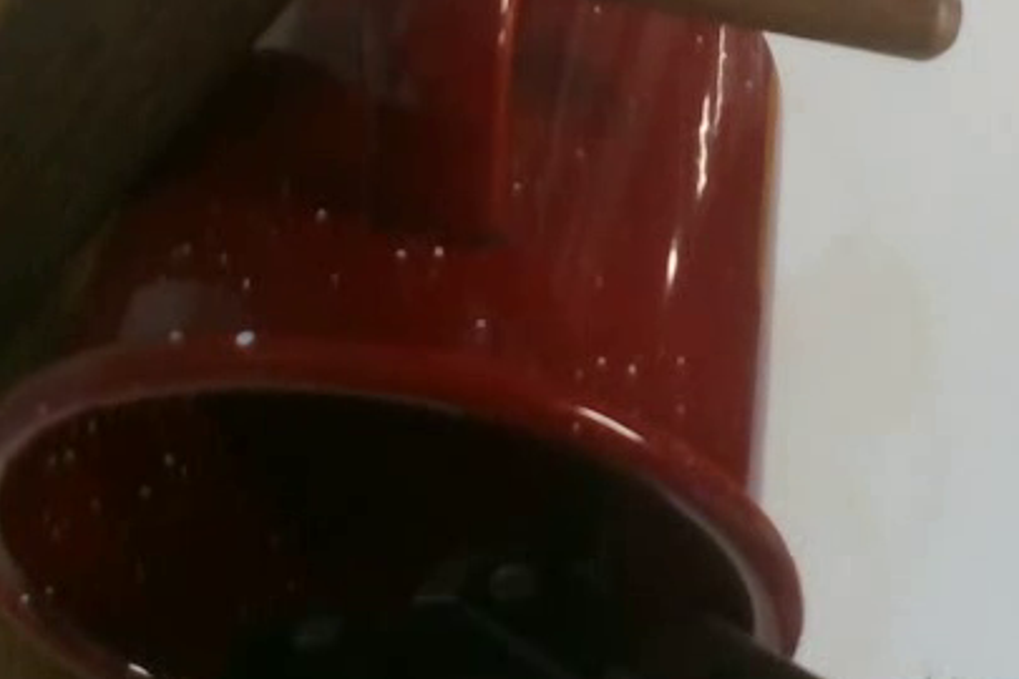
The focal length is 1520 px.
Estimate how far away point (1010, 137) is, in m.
0.46
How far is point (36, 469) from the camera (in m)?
0.18
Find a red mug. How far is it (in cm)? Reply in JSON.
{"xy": [426, 313], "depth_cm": 15.1}
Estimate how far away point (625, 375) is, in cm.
15.9
